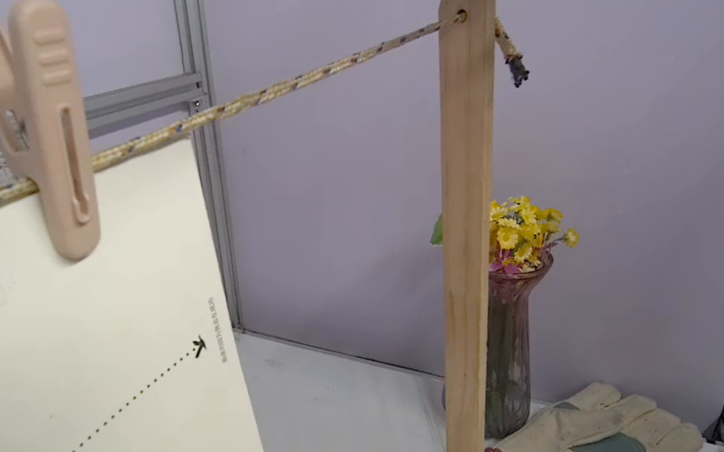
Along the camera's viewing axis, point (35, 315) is 0.11 m out.
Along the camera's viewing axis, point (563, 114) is 0.66 m out.
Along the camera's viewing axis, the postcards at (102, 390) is 0.13 m out.
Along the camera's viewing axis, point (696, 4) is 0.60 m out.
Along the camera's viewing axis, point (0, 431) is 0.10 m out.
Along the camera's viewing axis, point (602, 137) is 0.65 m out.
